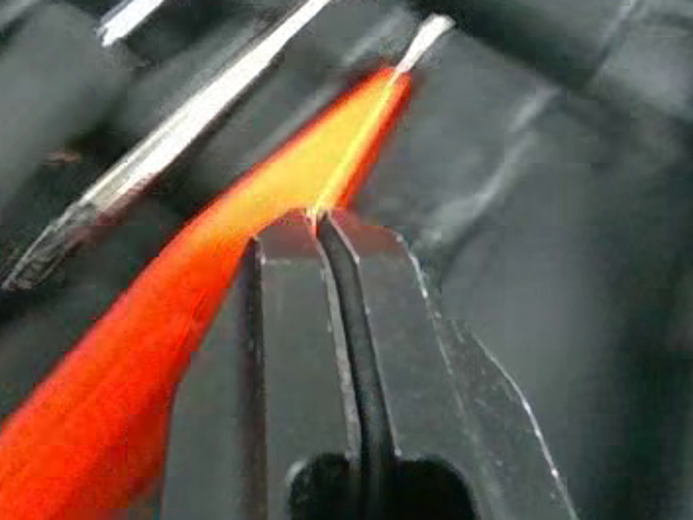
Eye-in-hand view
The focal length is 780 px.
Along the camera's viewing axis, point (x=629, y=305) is 5 inches out.
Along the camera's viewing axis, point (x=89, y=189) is 4 inches out.
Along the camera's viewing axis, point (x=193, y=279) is 4 inches out.
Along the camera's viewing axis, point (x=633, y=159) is 6 inches out.
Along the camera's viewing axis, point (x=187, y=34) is 5 inches out.
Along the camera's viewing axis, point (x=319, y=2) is 5 inches out.
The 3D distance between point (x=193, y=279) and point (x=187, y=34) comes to 2 inches.
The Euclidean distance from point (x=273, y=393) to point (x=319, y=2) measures 4 inches.
